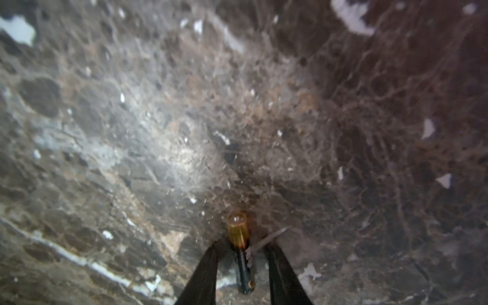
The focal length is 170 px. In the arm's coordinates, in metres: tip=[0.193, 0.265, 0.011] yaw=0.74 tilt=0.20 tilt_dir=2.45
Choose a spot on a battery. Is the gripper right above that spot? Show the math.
Battery: at (239, 235)
Spot straight below the gripper: (240, 256)
Gap right in the picture ≈ 0.000 m
Gap up in the picture ≈ 0.016 m
Picture right, in the arm's axes = (cos(yaw), sin(yaw)) = (cos(0.74), sin(0.74)) = (0.738, 0.674)
Picture up, in the arm's axes = (-sin(yaw), cos(yaw)) = (-0.674, 0.738)
Move = gap right × picture right + gap up × picture up = 0.000 × (0.738, 0.674) + 0.016 × (-0.674, 0.738) = (-0.011, 0.012) m
Goal = tip + move = (0.193, 0.265) + (-0.011, 0.012) = (0.182, 0.277) m
Length of the move = √((-0.011)² + 0.012²) = 0.016 m
Lined up (within 0.02 m)? 0.016 < 0.02, so yes
